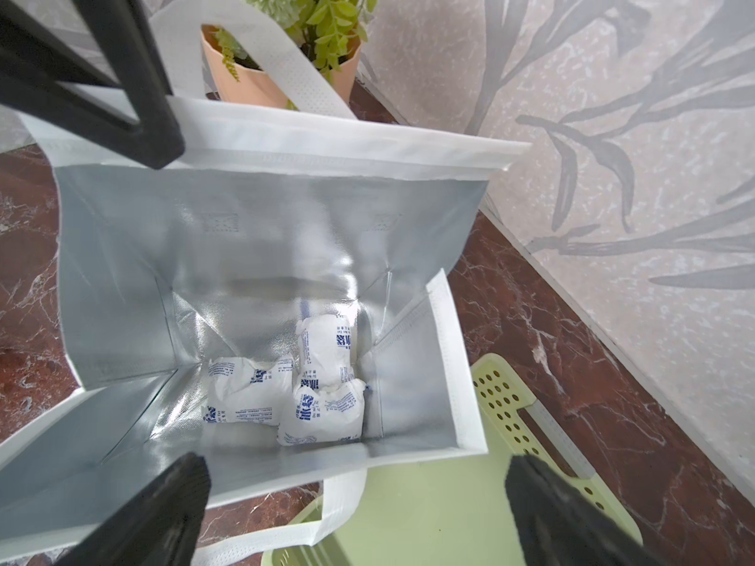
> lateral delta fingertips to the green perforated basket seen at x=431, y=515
From here, 0.081 m right.
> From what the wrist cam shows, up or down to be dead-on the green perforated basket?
The gripper should go down.
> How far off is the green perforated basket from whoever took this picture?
The camera is 0.352 m from the green perforated basket.
